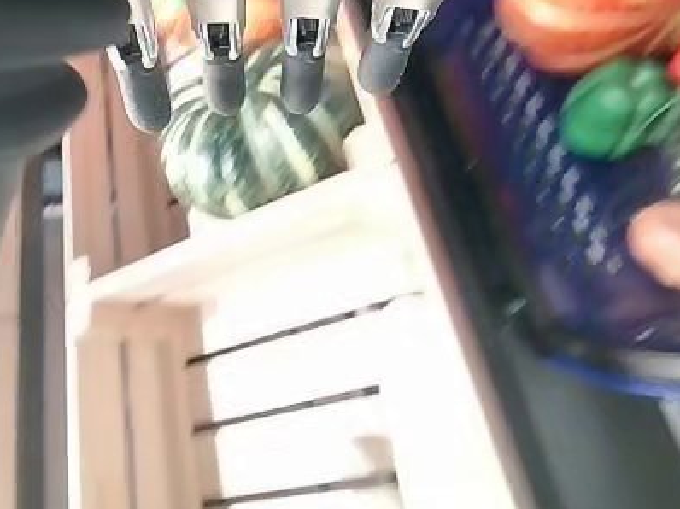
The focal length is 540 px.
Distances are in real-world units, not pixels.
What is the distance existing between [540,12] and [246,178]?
0.914 ft

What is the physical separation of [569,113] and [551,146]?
3.1cm

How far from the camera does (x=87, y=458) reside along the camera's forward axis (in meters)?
0.49

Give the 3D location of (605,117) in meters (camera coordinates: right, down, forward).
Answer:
(0.220, -0.117, 0.490)

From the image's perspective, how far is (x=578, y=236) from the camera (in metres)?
0.50

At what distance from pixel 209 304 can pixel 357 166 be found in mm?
289

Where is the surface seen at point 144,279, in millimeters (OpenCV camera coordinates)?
(-198, 25, 525)

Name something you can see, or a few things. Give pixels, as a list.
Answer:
- slatted wooden shelf (293, 366)
- basket (511, 192)
- striped green squash (250, 149)

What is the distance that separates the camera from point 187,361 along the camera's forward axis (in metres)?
0.62

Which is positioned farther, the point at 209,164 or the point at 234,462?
the point at 234,462

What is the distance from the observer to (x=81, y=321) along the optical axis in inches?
20.75

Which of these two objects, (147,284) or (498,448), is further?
(147,284)

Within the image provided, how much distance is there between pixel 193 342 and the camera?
0.62 metres

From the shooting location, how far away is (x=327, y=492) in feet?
1.75

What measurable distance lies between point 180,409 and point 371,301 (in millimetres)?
254

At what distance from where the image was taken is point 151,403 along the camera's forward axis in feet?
1.87

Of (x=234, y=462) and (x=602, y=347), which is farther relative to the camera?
(x=234, y=462)

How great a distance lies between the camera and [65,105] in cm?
5.6
